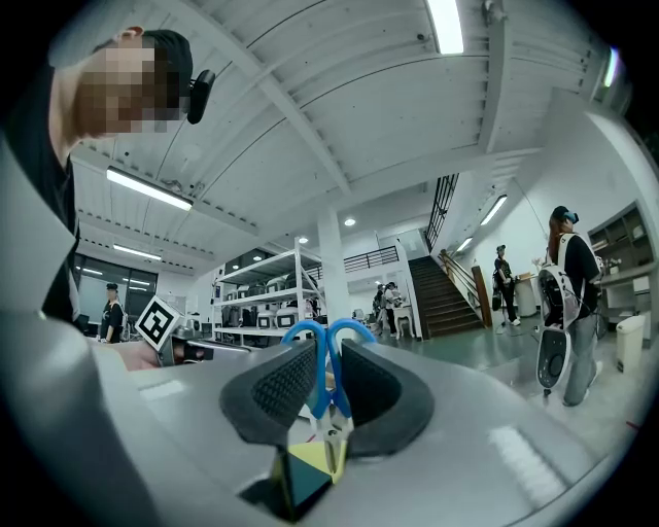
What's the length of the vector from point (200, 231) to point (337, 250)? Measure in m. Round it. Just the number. 2.8
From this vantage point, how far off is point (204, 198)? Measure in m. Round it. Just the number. 1.9
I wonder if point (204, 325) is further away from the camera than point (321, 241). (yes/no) yes
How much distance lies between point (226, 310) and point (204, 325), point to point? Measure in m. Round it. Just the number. 1.1
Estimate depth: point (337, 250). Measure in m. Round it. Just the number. 2.1
